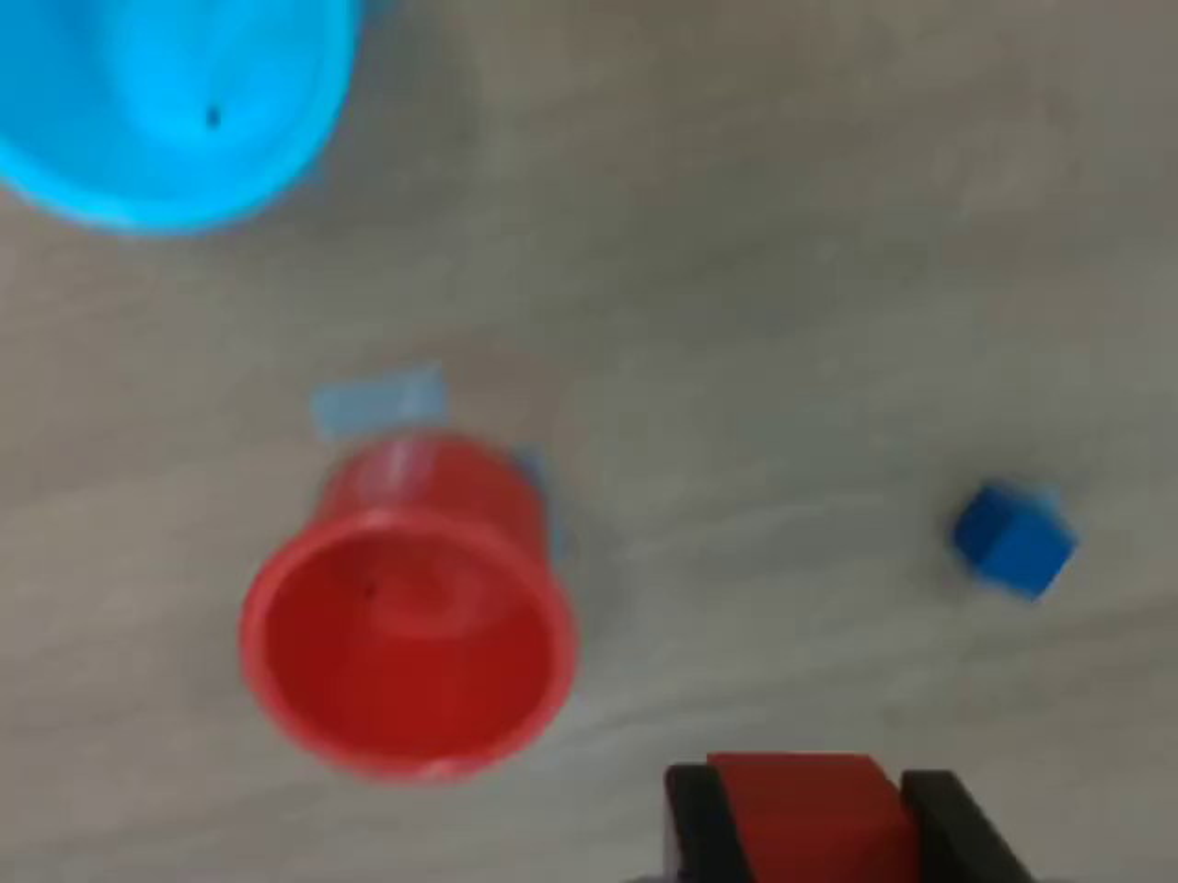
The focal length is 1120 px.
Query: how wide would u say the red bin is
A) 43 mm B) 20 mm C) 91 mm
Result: C)
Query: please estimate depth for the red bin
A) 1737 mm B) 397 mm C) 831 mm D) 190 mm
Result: B)
